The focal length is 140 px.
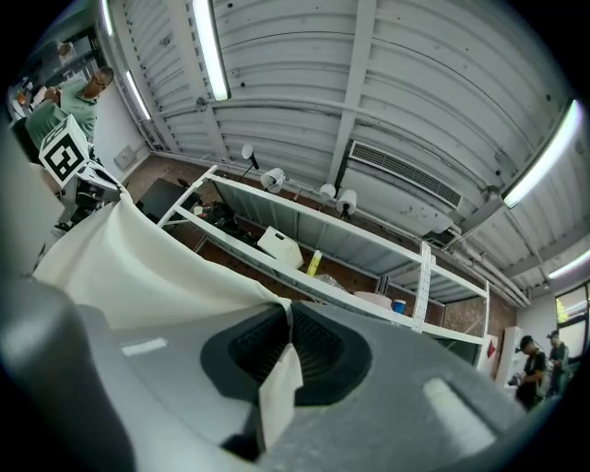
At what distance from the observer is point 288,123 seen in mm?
1371

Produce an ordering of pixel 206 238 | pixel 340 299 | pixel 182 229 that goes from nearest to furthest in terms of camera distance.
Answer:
pixel 340 299, pixel 206 238, pixel 182 229

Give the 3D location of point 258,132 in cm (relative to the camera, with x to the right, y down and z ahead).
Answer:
(-45.7, -137.3, 161.5)

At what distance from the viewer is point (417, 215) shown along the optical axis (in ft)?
3.900

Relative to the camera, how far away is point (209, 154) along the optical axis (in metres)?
2.224

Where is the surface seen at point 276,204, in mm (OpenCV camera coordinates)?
(-124, -223, 1040)

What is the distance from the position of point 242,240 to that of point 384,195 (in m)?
1.384

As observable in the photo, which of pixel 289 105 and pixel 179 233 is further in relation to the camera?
pixel 179 233

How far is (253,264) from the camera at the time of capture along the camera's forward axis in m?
1.321

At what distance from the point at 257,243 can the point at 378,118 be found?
1413mm

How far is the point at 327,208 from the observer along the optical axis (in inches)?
67.20

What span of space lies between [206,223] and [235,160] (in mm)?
1965

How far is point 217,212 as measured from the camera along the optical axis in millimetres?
1062

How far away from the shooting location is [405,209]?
1.226m

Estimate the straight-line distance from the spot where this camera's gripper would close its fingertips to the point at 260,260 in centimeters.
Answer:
68.0

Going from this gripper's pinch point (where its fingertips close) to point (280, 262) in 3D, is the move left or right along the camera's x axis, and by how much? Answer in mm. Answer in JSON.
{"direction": "left", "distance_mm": 57}

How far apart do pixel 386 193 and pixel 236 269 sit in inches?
67.55

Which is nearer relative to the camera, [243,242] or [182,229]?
[243,242]

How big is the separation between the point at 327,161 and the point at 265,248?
4.509 ft

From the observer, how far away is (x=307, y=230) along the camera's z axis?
3.788ft

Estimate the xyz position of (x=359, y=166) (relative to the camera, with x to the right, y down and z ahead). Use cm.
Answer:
(65.9, -65.5, 120.2)

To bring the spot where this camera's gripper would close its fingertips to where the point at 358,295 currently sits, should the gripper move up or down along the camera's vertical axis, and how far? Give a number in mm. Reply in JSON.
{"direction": "down", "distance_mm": 309}

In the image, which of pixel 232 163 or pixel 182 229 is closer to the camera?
pixel 182 229

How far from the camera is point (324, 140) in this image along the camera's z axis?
4.509ft

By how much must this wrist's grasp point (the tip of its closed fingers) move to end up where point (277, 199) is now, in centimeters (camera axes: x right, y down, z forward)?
(-9.4, -29.1, 85.0)

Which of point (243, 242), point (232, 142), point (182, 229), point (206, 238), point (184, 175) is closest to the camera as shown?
point (243, 242)

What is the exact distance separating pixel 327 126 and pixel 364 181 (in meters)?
0.693
